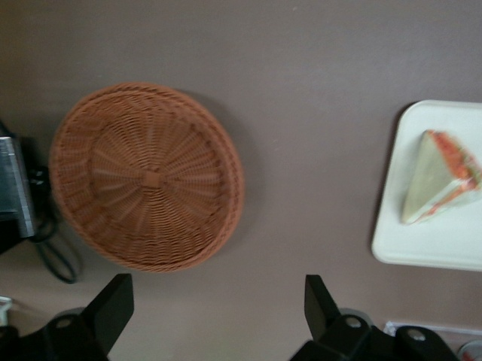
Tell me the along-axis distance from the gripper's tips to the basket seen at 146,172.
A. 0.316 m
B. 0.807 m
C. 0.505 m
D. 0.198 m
A
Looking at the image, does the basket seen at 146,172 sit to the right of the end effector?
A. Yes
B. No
B
